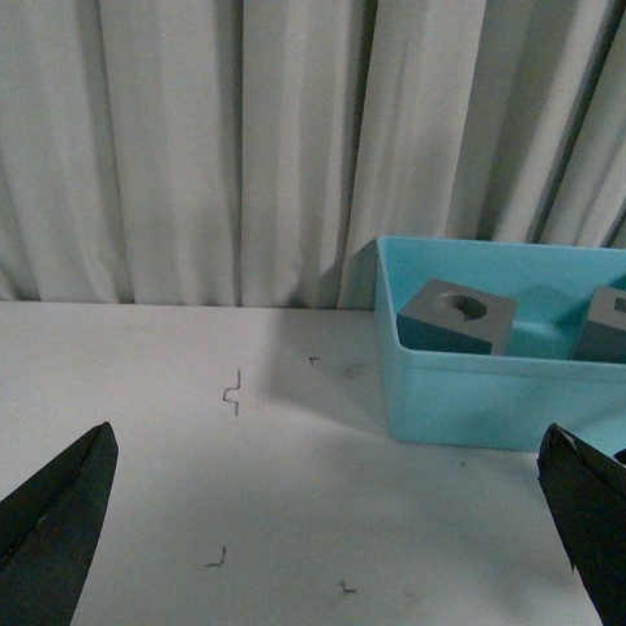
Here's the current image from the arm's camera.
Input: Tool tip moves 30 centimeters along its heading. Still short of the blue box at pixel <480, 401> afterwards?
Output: no
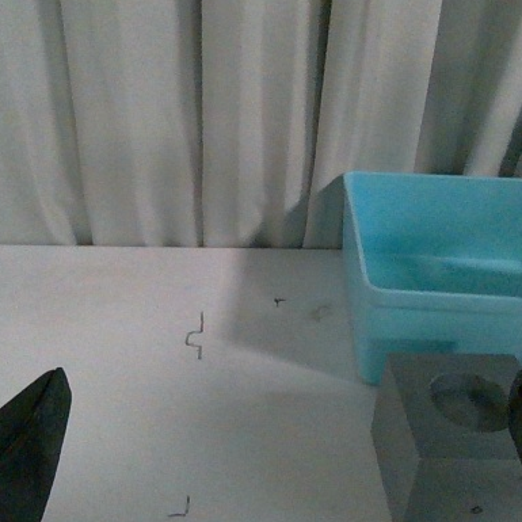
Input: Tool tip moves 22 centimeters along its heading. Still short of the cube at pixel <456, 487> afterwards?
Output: no
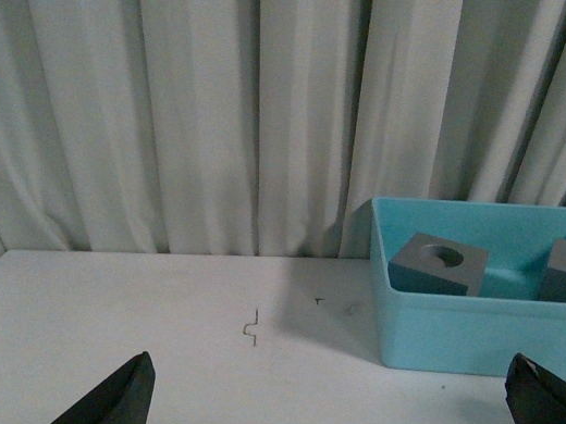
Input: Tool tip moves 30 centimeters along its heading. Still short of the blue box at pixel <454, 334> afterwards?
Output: no
